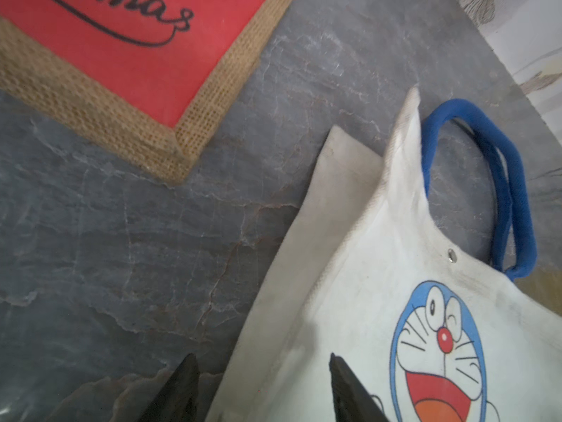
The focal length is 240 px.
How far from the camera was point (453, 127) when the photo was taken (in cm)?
28.6

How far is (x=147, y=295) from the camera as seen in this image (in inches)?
3.93

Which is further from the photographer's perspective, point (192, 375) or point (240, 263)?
point (240, 263)

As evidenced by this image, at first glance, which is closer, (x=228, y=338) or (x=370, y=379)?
(x=228, y=338)

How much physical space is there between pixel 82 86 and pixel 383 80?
0.755 ft

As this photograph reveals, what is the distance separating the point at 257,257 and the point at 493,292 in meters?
0.227

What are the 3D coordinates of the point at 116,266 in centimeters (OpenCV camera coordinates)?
(-7.0, 2.2, 9.5)

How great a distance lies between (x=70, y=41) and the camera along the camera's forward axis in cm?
9.0

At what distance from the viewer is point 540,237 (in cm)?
37.9

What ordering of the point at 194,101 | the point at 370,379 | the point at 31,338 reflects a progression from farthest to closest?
the point at 370,379
the point at 194,101
the point at 31,338

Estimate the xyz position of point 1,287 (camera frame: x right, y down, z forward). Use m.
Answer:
(-0.099, 0.025, 0.077)

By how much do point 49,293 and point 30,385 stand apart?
0.095ft

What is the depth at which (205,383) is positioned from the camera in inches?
4.25

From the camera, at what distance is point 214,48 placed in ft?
0.409

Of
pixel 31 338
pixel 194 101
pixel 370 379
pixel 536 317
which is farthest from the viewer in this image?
pixel 536 317

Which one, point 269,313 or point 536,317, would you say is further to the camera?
point 536,317

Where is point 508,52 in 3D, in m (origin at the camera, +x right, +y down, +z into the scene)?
(0.402, -0.264, 0.444)

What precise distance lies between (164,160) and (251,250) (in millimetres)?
62

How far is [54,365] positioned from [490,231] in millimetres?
386

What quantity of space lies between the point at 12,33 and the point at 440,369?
28.7cm

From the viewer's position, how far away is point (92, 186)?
94 mm

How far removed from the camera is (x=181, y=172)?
0.363 ft

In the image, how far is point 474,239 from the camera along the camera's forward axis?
0.860 ft
